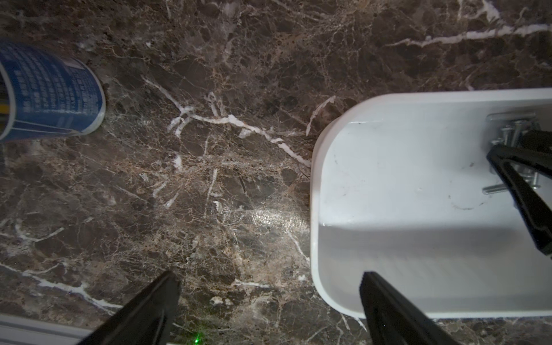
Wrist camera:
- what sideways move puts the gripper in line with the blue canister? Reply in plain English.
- About 15.4 centimetres to the left, I think.
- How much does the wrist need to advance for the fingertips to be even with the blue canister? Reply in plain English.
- The blue canister is 8.3 centimetres ahead.
